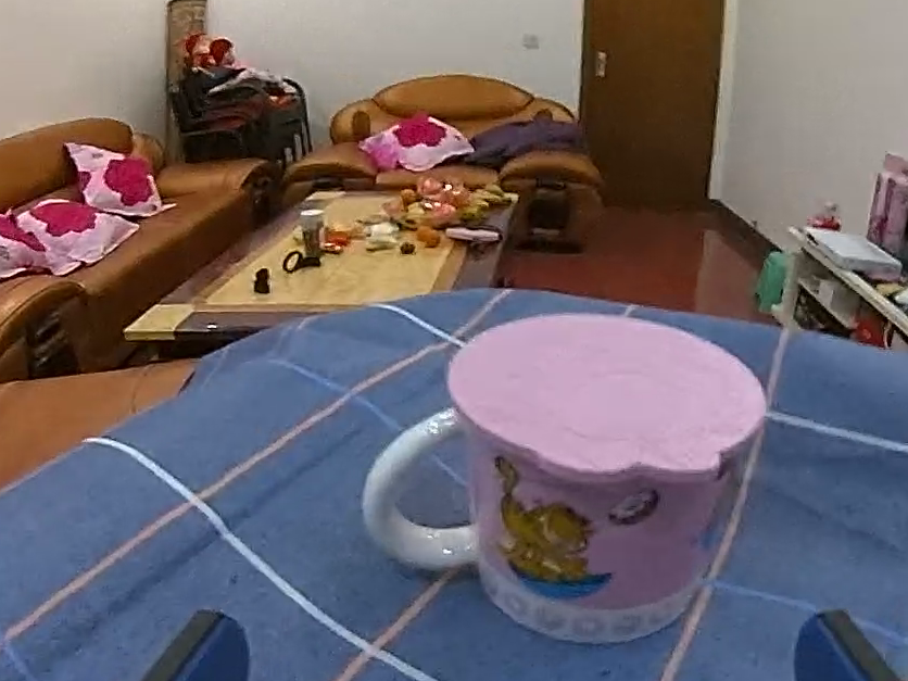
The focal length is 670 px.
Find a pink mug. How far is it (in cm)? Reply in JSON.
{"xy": [606, 433], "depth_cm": 18.4}
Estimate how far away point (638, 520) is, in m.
0.187
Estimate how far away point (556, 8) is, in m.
3.493
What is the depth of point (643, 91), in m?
3.768
